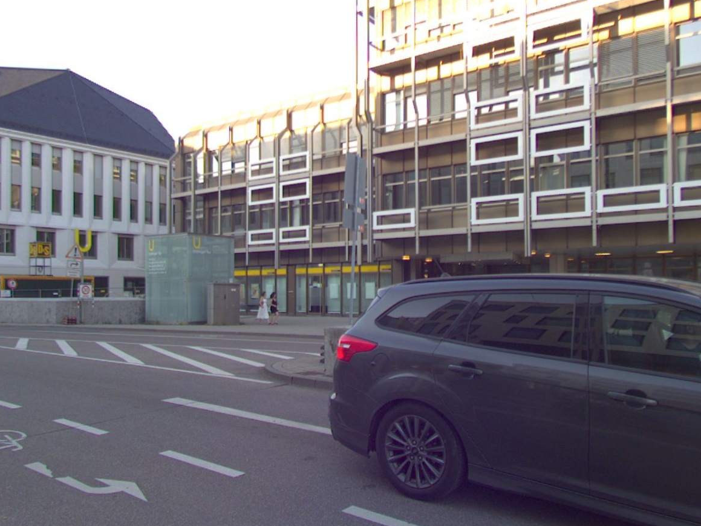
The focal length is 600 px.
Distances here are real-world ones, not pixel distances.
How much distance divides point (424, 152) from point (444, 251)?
465 centimetres

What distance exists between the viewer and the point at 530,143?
24985 mm

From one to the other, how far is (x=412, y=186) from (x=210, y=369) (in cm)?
2380

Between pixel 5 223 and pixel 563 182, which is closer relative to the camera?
pixel 563 182

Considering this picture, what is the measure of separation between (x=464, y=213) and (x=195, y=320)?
1301 cm

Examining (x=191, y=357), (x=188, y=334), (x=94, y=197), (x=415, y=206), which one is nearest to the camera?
(x=191, y=357)

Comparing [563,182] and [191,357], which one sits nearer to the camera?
[191,357]

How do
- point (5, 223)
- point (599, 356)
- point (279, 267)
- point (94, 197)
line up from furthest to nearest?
point (94, 197) > point (5, 223) > point (279, 267) > point (599, 356)

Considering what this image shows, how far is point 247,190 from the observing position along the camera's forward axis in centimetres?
3718

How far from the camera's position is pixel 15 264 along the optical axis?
42.5 m

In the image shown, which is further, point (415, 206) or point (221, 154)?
point (221, 154)

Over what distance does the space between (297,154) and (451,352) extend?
1321 inches

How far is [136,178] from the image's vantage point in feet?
167

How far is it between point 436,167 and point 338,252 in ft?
27.7

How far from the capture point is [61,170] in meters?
45.7

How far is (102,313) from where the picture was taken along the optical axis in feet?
89.8

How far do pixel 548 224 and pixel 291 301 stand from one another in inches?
667

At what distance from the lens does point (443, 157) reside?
28238mm

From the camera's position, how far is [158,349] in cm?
1467

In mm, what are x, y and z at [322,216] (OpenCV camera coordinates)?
(-2077, -3211, 43583)

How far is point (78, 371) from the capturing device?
10087mm

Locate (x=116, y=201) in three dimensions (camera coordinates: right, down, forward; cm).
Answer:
(-2014, -510, 5065)

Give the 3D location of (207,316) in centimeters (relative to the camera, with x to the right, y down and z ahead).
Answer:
(-661, 242, 2739)
